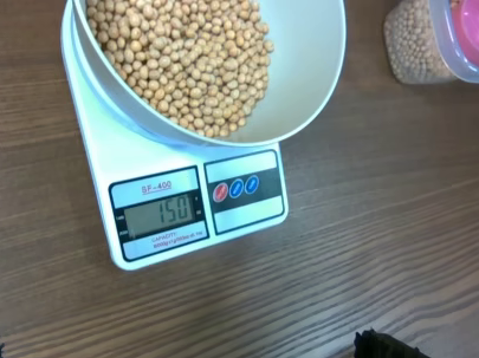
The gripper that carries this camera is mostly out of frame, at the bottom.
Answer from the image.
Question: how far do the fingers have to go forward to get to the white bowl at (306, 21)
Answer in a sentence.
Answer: In the pointing direction, the distance still to close between the jaws and the white bowl is 8.5 inches.

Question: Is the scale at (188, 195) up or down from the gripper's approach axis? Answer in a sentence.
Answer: To aim directly at the scale at (188, 195), the end effector must shift, in its own frame, down.

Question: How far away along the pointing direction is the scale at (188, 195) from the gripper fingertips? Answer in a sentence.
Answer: The forward offset of the scale from the gripper's fingertips along the gripper's pointing direction is 7.3 inches.

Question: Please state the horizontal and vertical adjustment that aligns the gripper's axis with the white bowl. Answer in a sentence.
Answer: The in-plane displacement between the gripper axis and the white bowl amounts to 3.1 inches to the right and 3.0 inches up.

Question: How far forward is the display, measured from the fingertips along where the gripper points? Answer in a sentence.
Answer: Ignoring sideways offset, the display is ahead of the fingertips along the tool axis by 6.7 inches.

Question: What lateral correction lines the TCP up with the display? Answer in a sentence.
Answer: Compared with the fingertips, the display sits off to the side by 0.9 inches to the left.

